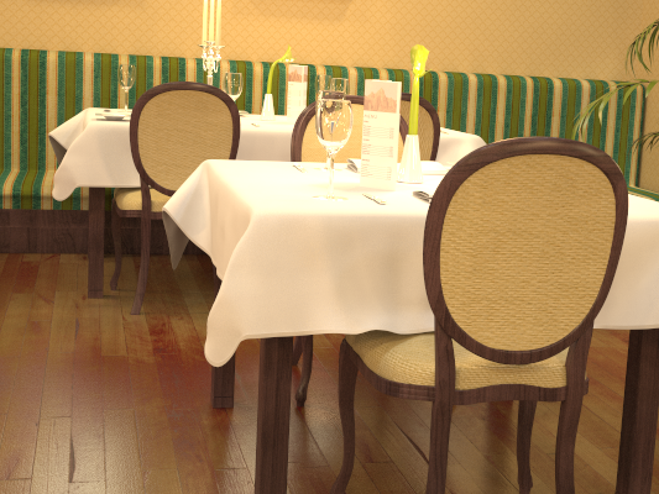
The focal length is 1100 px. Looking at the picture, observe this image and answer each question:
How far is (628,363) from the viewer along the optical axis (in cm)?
269

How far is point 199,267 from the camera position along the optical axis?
554 centimetres

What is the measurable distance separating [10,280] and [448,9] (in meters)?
3.21

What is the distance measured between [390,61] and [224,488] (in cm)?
438

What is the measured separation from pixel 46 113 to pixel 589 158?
4605mm

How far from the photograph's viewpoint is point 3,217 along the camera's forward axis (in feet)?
18.5

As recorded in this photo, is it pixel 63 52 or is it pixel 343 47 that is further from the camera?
pixel 343 47

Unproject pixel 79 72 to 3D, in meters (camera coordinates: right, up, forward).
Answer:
(-1.39, 0.98, 6.19)

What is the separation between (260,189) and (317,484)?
78cm

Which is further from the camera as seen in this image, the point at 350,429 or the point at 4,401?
the point at 4,401

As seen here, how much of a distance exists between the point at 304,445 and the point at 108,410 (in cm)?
64

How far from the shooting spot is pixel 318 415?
336 centimetres

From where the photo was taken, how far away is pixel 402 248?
2423mm

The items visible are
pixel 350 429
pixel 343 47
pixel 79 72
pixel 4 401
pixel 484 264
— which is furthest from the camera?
pixel 343 47

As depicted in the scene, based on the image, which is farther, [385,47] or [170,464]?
[385,47]

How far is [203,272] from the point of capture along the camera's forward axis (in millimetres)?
5417

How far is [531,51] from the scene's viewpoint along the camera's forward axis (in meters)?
6.92

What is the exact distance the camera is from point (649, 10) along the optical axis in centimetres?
693

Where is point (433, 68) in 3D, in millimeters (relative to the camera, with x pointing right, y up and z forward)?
(650, 1117, 6800)

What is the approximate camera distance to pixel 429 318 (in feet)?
7.95

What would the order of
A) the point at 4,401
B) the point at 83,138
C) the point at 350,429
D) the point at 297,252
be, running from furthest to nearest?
the point at 83,138 > the point at 4,401 > the point at 350,429 > the point at 297,252

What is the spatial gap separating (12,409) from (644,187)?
4.81 m

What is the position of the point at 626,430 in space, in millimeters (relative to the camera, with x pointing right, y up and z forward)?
(739, -457, 2706)
